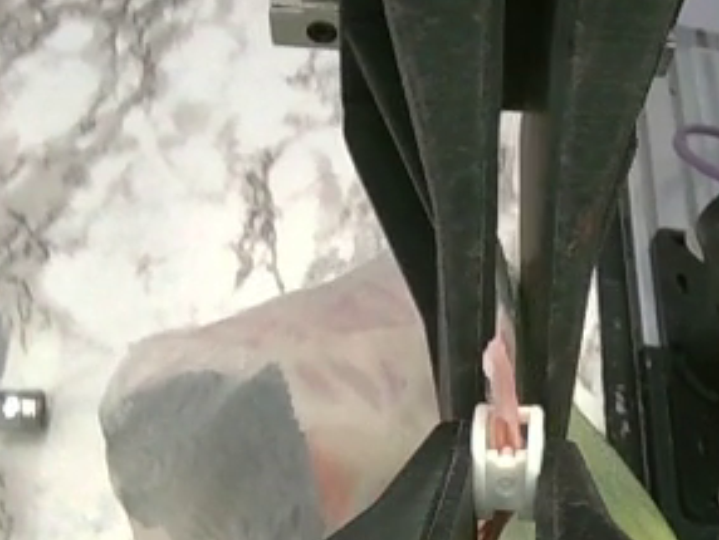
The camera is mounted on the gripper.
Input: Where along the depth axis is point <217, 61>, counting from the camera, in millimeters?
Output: 658 millimeters.
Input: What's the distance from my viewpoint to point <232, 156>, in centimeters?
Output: 61.3 centimeters.
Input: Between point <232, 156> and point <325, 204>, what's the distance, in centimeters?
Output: 6.3 centimeters.
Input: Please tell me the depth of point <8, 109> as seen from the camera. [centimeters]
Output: 61.0 centimeters.
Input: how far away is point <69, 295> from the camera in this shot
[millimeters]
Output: 540 millimeters.
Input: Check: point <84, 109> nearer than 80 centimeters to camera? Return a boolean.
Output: True
